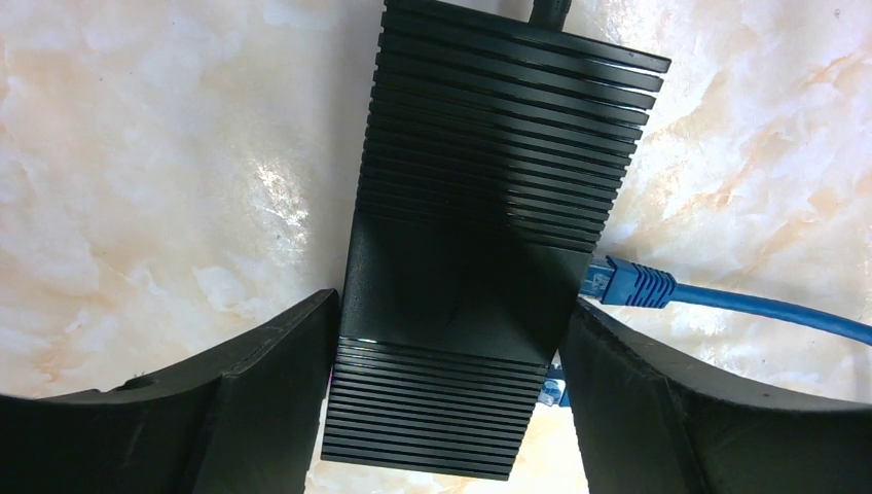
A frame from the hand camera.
Question: Which edge of the image, left or right, is the gripper closer to than the blue plug is?
(A) left
(B) right
Answer: (A)

Question: If someone viewed this photo upside down, would the black ribbed switch look lower than the blue plug to them?
(A) no
(B) yes
Answer: (B)

Question: Which way would a fan aimed from the blue plug at the black ribbed switch push the air, left or right as seen by the camera?
(A) right
(B) left
Answer: (B)

